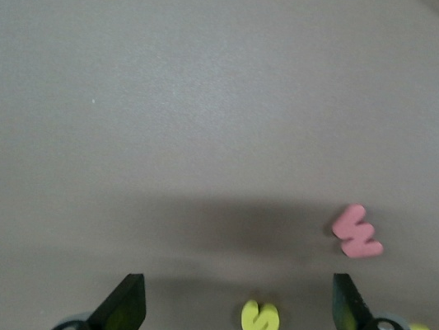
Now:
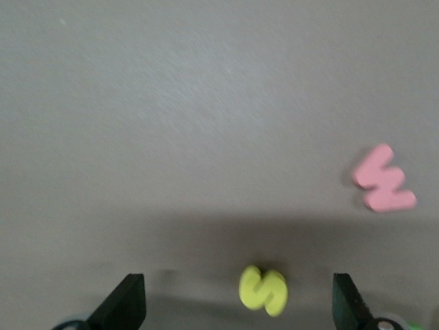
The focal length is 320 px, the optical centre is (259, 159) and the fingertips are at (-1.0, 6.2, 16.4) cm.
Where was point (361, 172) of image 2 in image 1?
[340, 226]
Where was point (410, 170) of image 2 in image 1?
[379, 226]
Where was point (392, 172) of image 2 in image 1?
[364, 226]
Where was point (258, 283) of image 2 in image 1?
[256, 315]
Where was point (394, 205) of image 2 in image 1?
[365, 253]
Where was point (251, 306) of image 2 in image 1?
out of view
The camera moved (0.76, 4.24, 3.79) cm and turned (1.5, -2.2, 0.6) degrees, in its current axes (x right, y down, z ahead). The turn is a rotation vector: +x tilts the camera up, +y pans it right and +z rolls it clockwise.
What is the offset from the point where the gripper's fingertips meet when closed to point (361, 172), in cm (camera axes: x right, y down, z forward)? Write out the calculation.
In image 1: (340, 226)
Lens distortion: small
With the camera's turn undone = (340, 226) rotated by (-1.5, 2.2, -0.6) degrees = (354, 235)
Parallax in y = 235 - 172 = 63 px
Pixels from centre = 235 - 159 = 76 px
Depth = (focal length * move down - pixels from centre * move ahead) / parallax = (320 * 4.24 - 76 * 3.79) / 63 = (1356.8 - 288.04) / 63 = 1068.76 / 63 = 17.0 cm
Right of the camera = (x - centre x) * depth / focal length = (361 - 259) * 17.0 / 320 = 5.4 cm
Down from the camera = (y - centre y) * depth / focal length = (172 - 159) * 17.0 / 320 = 0.7 cm
Offset = (right, down, depth) - fingertips = (5.4, 0.7, 17.0) - (-1.0, 6.2, 16.4) = (6.4, -5.5, 0.6) cm
If I closed now, would that point be between the fingertips? no
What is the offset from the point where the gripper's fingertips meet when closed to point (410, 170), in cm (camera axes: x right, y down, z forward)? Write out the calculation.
In image 1: (379, 226)
Lens distortion: small
With the camera's turn undone = (379, 226) rotated by (-1.5, 2.2, -0.6) degrees = (395, 235)
Parallax in y = 235 - 170 = 65 px
Pixels from centre = 235 - 159 = 76 px
Depth = (focal length * move down - pixels from centre * move ahead) / parallax = (320 * 4.24 - 76 * 3.79) / 65 = (1356.8 - 288.04) / 65 = 1068.76 / 65 = 16.4 cm
Right of the camera = (x - centre x) * depth / focal length = (410 - 259) * 16.4 / 320 = 7.7 cm
Down from the camera = (y - centre y) * depth / focal length = (170 - 159) * 16.4 / 320 = 0.6 cm
Offset = (right, down, depth) - fingertips = (7.7, 0.6, 16.4) - (-1.0, 6.2, 16.4) = (8.7, -5.6, 0.0) cm
If I closed now, would that point be between the fingertips? no
